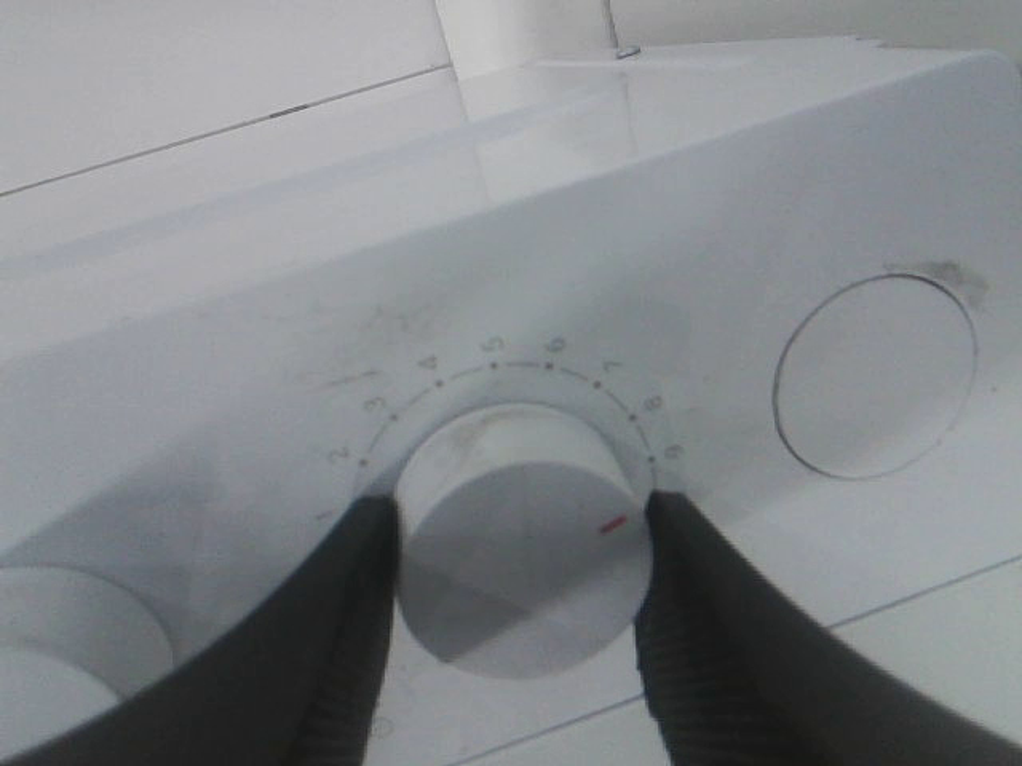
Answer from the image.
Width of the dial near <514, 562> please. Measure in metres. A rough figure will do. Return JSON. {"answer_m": 0.03}
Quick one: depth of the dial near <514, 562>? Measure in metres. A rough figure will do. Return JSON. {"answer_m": 0.10}
